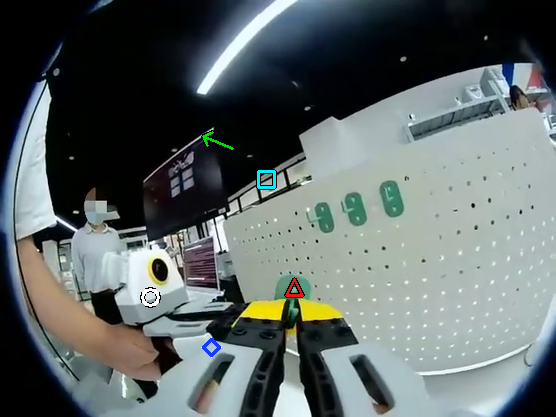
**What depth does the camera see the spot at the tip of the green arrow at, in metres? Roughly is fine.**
0.7 m

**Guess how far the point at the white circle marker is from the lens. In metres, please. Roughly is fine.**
0.1 m

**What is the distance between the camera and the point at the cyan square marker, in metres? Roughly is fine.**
4.4 m

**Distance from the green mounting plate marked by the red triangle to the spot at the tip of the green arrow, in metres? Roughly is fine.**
0.7 m

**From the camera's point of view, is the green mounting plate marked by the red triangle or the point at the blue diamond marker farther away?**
The green mounting plate marked by the red triangle

